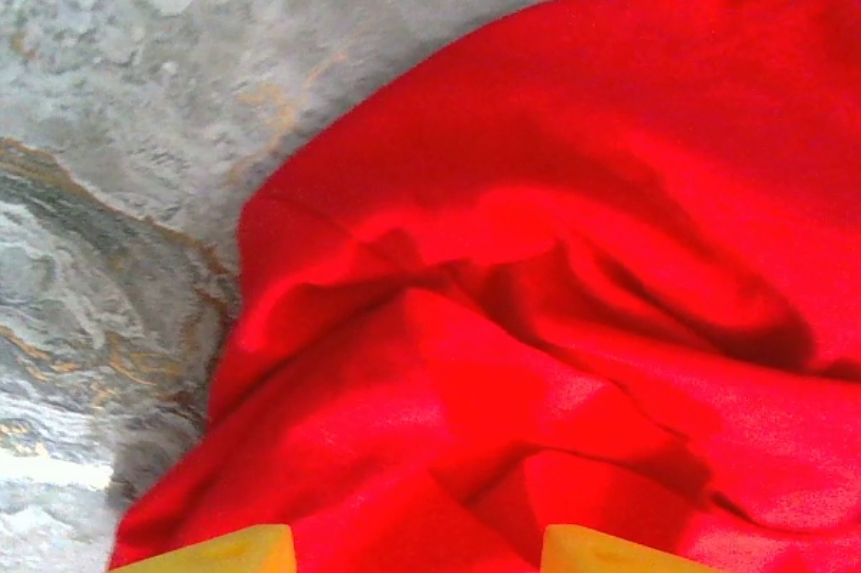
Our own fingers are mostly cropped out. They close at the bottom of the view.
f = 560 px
Question: find the forward offset of the red cloth seen at column 553, row 282 from the fingertips along the gripper's axis
Answer in centimeters. Roughly is fine.
Answer: 4 centimeters

Question: Horizontal alignment with the red cloth seen at column 553, row 282 requires moving which way, left or right?
Answer: Right

Question: What vertical offset, in the gripper frame, lies between the red cloth seen at column 553, row 282 and the gripper's approach axis (centimeters)? Roughly is fine.
Answer: 3 centimeters up

